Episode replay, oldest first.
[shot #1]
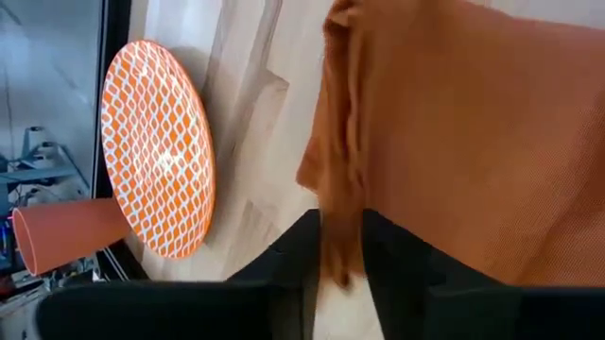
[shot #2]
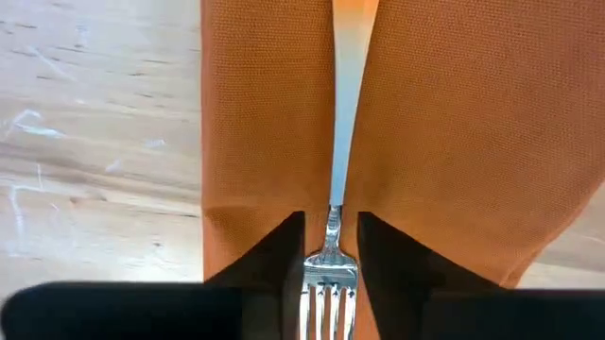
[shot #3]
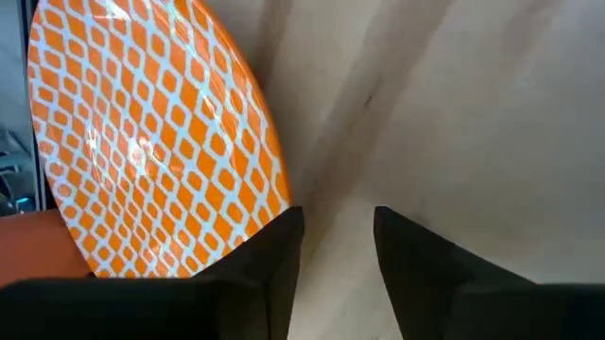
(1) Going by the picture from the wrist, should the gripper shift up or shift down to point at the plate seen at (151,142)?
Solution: up
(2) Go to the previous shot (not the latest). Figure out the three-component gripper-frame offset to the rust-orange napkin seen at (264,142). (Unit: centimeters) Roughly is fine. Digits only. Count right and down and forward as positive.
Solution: (-2, -3, 0)
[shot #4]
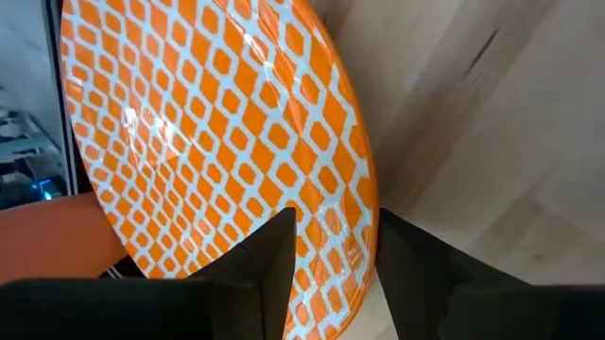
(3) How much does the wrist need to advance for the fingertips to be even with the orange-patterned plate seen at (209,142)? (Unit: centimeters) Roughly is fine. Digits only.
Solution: 5
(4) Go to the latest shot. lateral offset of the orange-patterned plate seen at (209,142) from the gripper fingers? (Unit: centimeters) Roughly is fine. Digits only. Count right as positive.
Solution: -6
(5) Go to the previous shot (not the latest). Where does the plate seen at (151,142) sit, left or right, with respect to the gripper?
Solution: left
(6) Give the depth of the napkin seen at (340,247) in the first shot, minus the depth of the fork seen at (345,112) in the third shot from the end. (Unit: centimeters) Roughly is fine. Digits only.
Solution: 3
